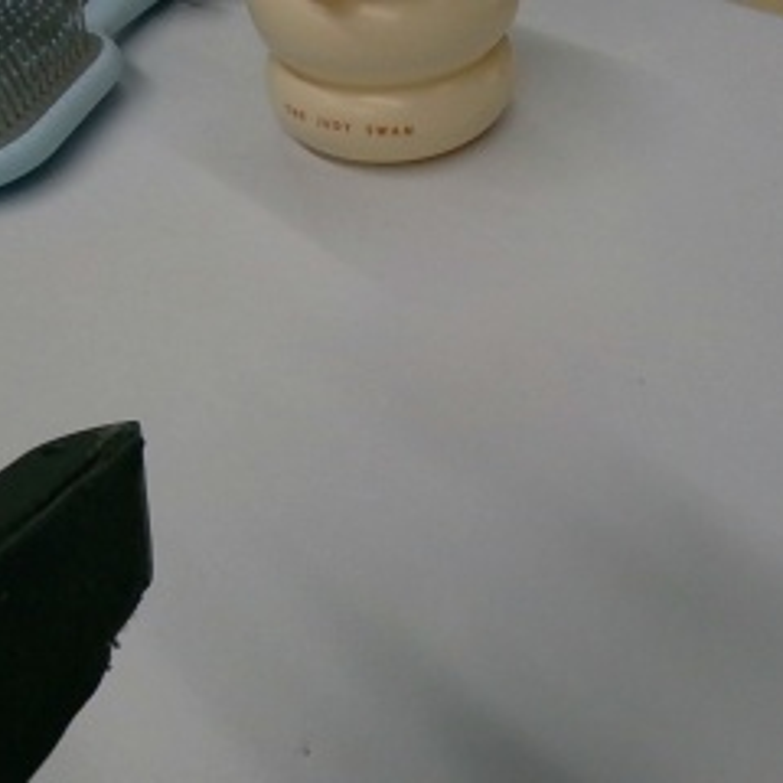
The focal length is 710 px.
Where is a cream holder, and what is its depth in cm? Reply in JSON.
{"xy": [393, 70], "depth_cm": 24.6}
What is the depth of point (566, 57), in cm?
33.2
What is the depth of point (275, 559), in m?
0.182
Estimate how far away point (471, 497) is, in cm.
19.0
